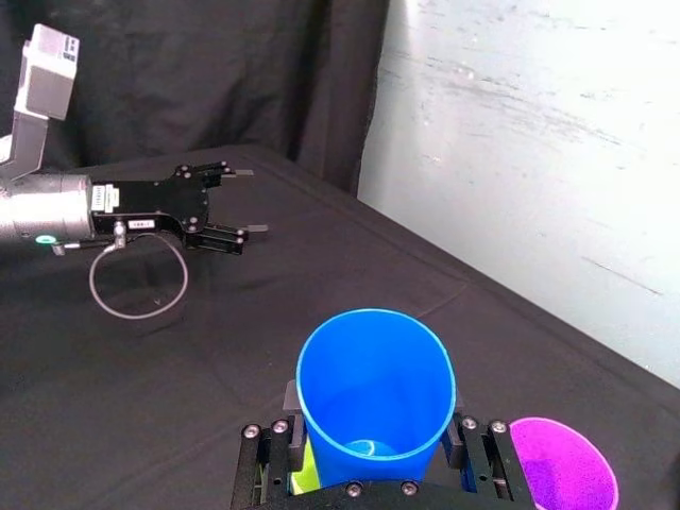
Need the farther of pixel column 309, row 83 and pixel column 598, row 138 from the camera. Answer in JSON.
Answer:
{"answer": "pixel column 309, row 83"}
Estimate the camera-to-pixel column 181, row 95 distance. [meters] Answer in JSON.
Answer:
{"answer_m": 0.766}
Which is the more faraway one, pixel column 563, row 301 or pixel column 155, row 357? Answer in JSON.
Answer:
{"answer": "pixel column 563, row 301"}
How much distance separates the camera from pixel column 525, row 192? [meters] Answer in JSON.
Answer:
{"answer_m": 0.744}
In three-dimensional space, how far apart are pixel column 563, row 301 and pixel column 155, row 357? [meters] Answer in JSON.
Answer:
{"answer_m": 0.672}
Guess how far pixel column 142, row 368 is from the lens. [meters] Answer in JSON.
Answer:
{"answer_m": 0.374}
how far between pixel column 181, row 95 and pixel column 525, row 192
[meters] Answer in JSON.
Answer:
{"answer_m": 0.651}
